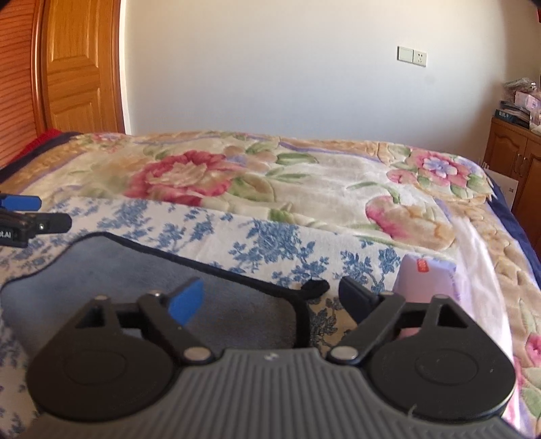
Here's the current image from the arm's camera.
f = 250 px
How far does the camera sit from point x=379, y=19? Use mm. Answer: approximately 883 millimeters
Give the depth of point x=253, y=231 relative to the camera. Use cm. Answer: approximately 29.0 centimeters
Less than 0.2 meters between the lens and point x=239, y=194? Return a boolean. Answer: false
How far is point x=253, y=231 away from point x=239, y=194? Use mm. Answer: approximately 158 millimeters
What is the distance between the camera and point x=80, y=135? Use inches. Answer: approximately 27.9 inches
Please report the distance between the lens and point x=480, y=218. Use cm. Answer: approximately 36.1 centimeters
